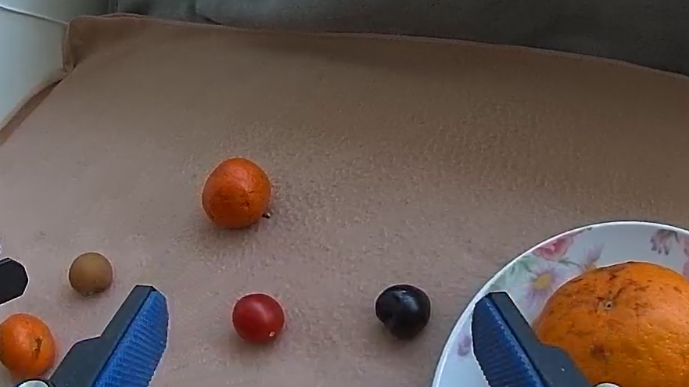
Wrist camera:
If the cherry tomato near 258,319 and the large orange near 632,323 were lined up directly in front of the lens without changing how far each is from it, which would stay fully visible, the large orange near 632,323 or the cherry tomato near 258,319? the large orange
If a fog effect that thickens with distance were added to this image, which of the large orange near 632,323 or the cherry tomato near 258,319 would stay more clearly visible? the large orange
Poking the cherry tomato near 258,319 so it drifts toward the large orange near 632,323: left or right side, as the camera sees it? left
Along the camera's left-right direction, which way would the cherry tomato near 258,319 have to move to get farther from the large orange near 632,323: right or left? left
